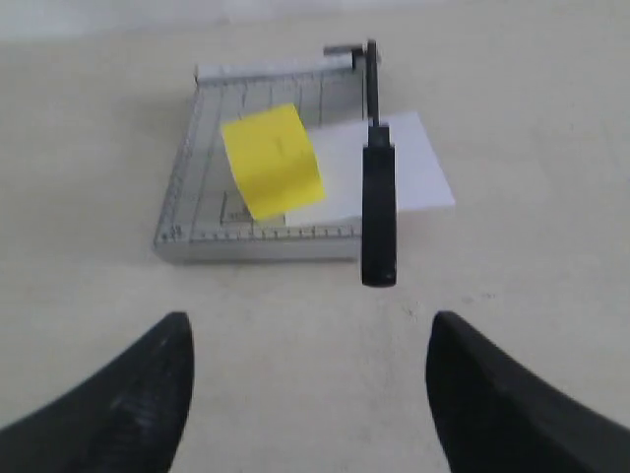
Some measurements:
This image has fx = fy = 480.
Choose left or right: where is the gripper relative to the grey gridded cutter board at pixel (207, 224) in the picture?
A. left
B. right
B. right
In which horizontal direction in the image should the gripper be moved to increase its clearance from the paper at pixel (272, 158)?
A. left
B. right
B. right
